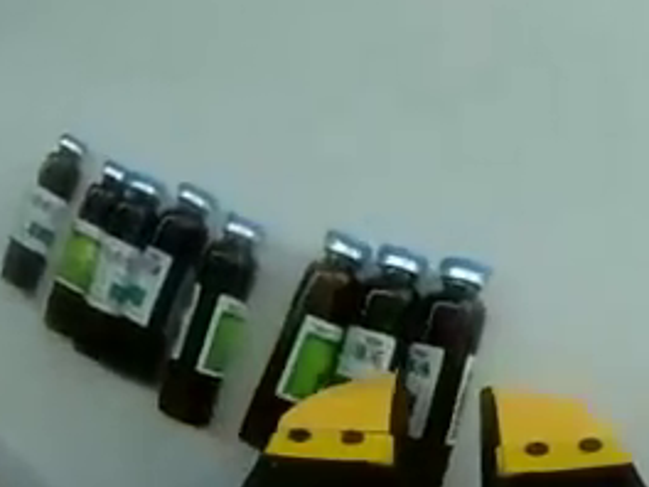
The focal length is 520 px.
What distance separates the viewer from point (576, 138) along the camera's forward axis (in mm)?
149

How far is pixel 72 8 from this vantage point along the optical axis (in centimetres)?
26.0

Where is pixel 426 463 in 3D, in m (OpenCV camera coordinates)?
(0.023, 0.059, 0.128)

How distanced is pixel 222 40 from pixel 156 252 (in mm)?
97

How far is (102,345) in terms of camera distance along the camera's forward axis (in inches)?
6.80

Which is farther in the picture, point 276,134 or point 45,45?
point 45,45

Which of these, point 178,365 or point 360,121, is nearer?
point 178,365

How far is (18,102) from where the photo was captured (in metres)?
0.249

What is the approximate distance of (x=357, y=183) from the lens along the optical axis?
0.170 m

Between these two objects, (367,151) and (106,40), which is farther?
(106,40)

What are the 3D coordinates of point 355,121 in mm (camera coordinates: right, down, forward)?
(10, -42, 177)

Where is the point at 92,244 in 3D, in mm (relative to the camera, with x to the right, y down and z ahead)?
(-86, 4, 179)

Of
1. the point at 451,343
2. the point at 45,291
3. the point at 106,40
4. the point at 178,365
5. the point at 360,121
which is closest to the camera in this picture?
the point at 451,343

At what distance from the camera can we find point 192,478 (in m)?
0.160

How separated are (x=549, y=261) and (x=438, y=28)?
96mm

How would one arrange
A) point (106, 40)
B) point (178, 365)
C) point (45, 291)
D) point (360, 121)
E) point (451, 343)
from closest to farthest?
1. point (451, 343)
2. point (178, 365)
3. point (360, 121)
4. point (45, 291)
5. point (106, 40)

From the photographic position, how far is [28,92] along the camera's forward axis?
24.9 centimetres

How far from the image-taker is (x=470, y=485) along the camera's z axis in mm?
134

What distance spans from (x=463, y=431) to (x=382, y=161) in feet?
0.293

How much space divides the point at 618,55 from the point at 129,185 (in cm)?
18.3

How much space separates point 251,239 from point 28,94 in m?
0.182

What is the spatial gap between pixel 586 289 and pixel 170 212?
134mm

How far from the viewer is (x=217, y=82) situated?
202 millimetres
